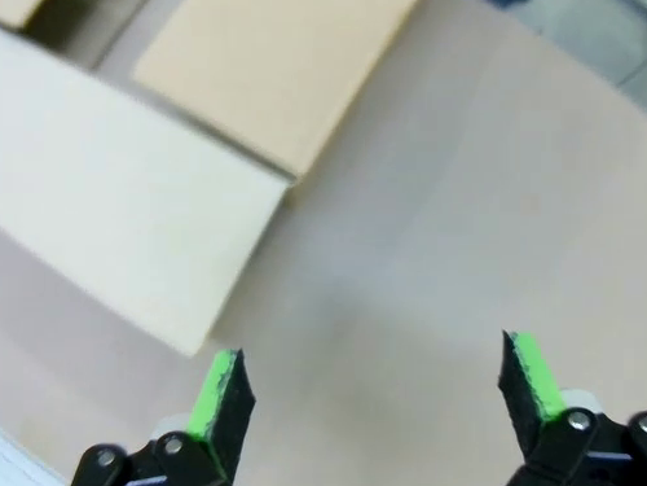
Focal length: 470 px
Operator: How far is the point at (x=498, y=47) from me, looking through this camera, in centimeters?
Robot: I'd say 37.8 cm.
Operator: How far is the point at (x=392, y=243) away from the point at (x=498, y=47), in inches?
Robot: Straight line: 8.0 in.
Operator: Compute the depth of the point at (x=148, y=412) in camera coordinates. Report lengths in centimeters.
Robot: It's about 35.2 cm away.
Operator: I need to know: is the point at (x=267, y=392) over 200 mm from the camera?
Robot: Yes.
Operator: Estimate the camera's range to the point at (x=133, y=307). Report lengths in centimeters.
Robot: Roughly 26.0 cm from the viewpoint.
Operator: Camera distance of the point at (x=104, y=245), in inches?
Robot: 10.3 in, roughly.
